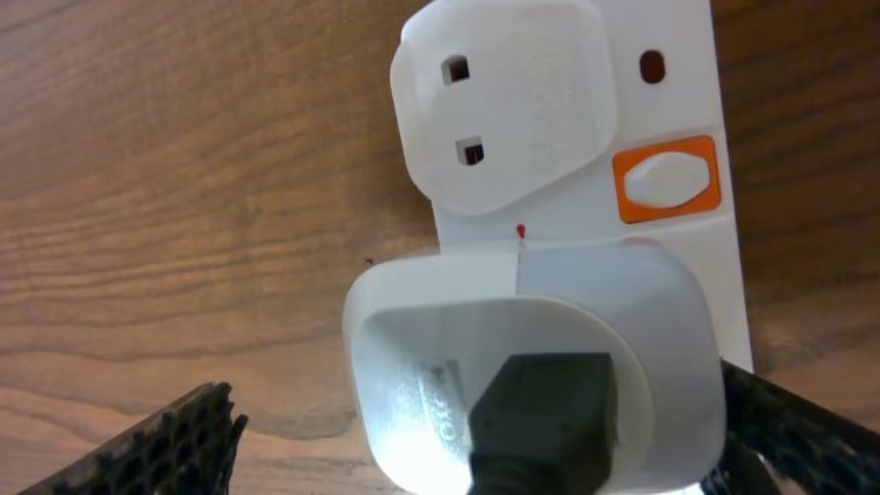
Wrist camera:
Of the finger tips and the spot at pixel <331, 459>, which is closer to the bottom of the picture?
The spot at pixel <331, 459>.
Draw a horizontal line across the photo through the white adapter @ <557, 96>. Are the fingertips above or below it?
Below.
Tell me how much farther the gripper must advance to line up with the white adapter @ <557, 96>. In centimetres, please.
2.5 centimetres.
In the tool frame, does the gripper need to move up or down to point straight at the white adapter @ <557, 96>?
Up.
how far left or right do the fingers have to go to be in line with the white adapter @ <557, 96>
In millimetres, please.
Right 25 millimetres.
